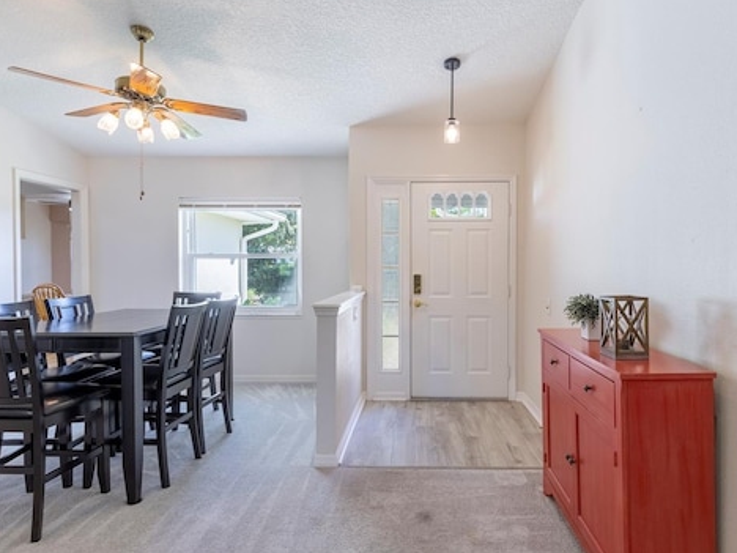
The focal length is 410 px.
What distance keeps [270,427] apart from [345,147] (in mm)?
2745

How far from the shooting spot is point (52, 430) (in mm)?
3565

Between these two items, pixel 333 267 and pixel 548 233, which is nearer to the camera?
pixel 548 233

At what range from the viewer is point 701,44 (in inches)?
51.0

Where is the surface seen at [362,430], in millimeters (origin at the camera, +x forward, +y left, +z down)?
(3101, 23, 1159)

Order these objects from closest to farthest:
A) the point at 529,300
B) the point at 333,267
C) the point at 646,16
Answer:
the point at 646,16, the point at 529,300, the point at 333,267

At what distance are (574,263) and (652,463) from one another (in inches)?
59.0

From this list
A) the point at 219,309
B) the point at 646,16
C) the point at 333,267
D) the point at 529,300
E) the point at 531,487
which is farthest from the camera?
the point at 333,267

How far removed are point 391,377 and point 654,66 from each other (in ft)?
10.1

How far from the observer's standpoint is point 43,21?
2.78 m

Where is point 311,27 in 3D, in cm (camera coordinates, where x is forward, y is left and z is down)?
(265, 35, -157)

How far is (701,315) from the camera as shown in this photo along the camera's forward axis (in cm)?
131

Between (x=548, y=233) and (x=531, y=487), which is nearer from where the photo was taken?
(x=531, y=487)

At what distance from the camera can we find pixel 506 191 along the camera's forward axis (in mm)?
3714

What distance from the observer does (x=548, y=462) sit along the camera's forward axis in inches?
80.9

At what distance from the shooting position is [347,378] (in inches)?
119

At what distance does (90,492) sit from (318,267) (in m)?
2.72

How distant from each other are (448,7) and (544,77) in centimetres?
109

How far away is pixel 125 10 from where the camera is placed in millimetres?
2597

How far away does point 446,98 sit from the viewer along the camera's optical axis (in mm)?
3347

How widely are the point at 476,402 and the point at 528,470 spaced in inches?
52.5

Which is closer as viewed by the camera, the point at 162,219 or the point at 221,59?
the point at 221,59

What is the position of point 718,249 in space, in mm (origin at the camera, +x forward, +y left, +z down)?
(1222, -1145, -87)
